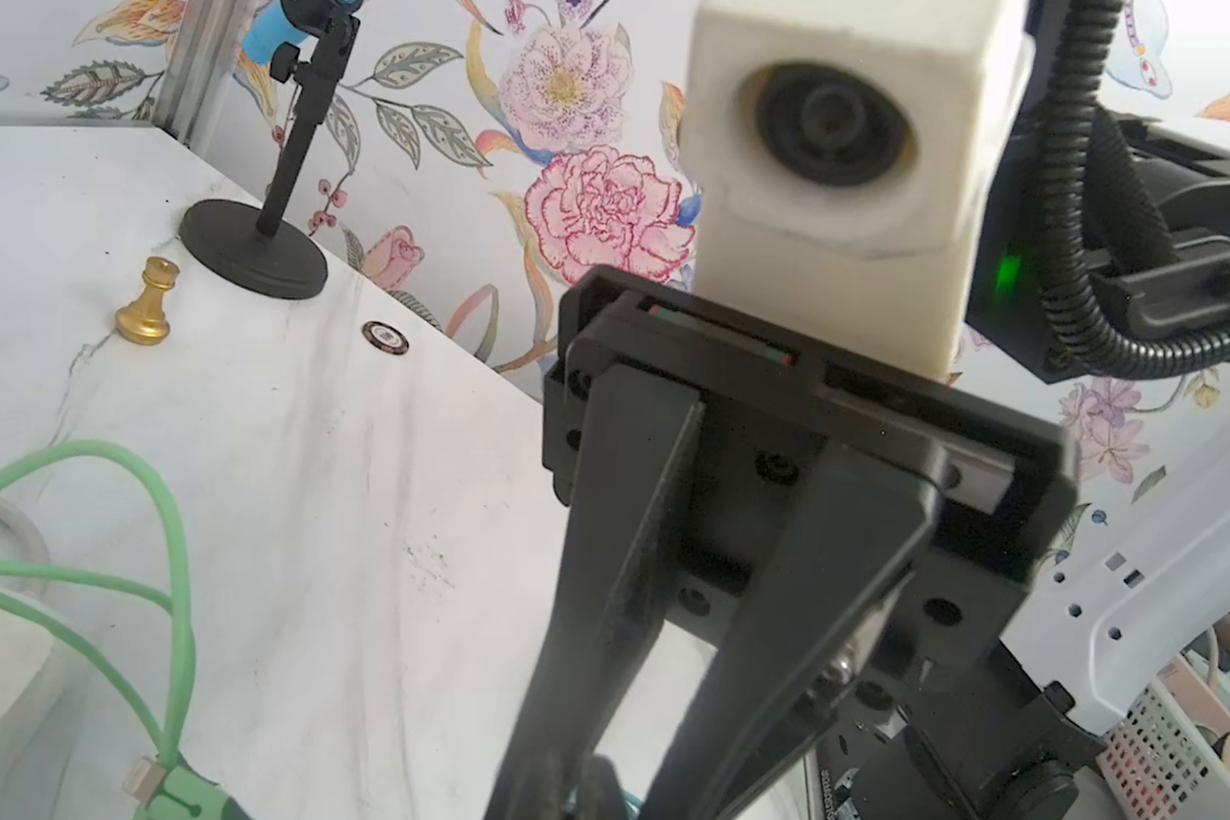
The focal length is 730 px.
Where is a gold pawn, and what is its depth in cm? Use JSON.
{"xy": [137, 320], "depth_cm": 43.2}
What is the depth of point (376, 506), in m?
0.438
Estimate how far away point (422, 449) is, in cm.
51.1
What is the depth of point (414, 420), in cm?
53.4
